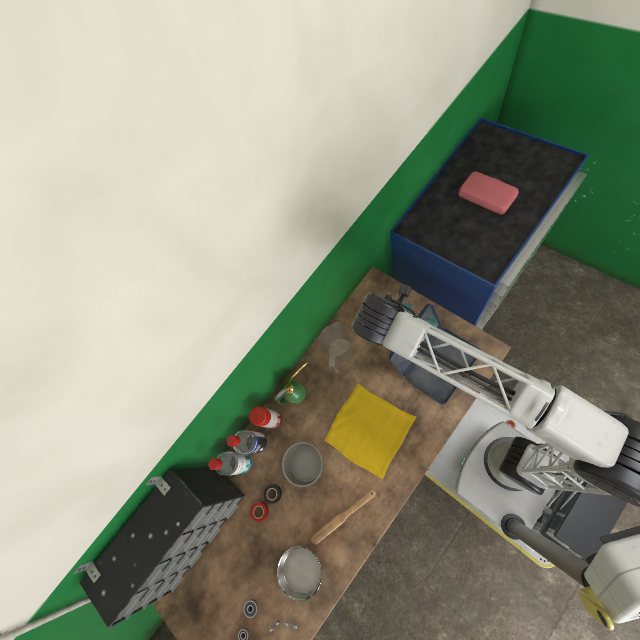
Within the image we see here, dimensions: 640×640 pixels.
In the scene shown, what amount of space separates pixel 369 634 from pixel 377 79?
7.774 ft

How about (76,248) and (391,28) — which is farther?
(391,28)

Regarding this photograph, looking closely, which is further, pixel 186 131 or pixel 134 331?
pixel 134 331

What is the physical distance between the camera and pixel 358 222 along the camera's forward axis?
47.71 inches

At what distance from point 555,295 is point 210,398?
2115 mm

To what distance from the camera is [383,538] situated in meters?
1.94

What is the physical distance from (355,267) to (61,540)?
47.38 inches

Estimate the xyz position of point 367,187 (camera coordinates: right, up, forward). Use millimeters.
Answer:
(150, 418, 1128)

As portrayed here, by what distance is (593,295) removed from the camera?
6.996ft

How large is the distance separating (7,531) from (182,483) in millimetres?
419

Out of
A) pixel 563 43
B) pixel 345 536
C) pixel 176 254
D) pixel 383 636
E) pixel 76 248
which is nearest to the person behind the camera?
pixel 76 248

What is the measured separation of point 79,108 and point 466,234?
1297mm

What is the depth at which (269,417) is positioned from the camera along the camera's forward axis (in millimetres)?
1255

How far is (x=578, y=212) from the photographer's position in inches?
76.11

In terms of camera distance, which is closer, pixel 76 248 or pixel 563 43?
pixel 76 248

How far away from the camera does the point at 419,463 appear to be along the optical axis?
4.043 feet

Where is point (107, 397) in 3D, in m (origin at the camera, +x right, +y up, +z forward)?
(-0.444, -0.162, 0.748)

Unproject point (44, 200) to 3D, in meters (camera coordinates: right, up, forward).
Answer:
(-0.361, 0.156, 0.468)

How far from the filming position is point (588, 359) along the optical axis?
2.02 metres

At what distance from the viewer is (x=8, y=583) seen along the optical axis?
2.702 feet

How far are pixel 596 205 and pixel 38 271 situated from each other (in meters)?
2.31

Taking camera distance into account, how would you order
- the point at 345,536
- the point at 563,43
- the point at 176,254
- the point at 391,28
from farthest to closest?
the point at 563,43 > the point at 345,536 > the point at 391,28 > the point at 176,254

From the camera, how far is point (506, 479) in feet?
4.45
